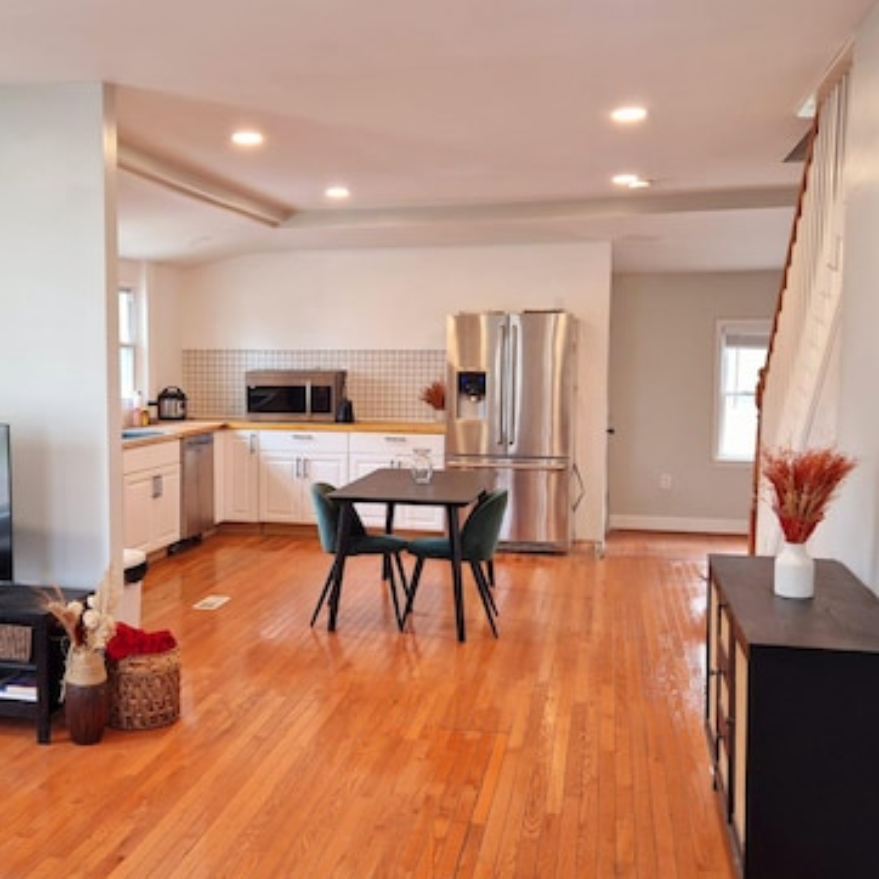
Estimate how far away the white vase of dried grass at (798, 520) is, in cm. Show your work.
Edge pixels: (827, 446), (779, 597)
Real size ≈ 41.4 cm
Apparent size = sqrt((827 - 779)^2 + (597 - 446)^2) = 158 px
Focal length ≈ 980 px
Distance from the camera = focal length * real size / apparent size = 980 * 41.4 / 158 = 256.8 cm
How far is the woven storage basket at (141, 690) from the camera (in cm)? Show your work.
Edge pixels: (146, 654), (146, 731)
Real size ≈ 28.9 cm
Apparent size = 731 - 654 = 77 px
Distance from the camera = focal length * real size / apparent size = 980 * 28.9 / 77 = 367.8 cm
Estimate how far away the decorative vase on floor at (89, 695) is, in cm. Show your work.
Edge pixels: (86, 646), (86, 745)
Real size ≈ 36.1 cm
Apparent size = 745 - 646 = 99 px
Distance from the camera = focal length * real size / apparent size = 980 * 36.1 / 99 = 357.4 cm
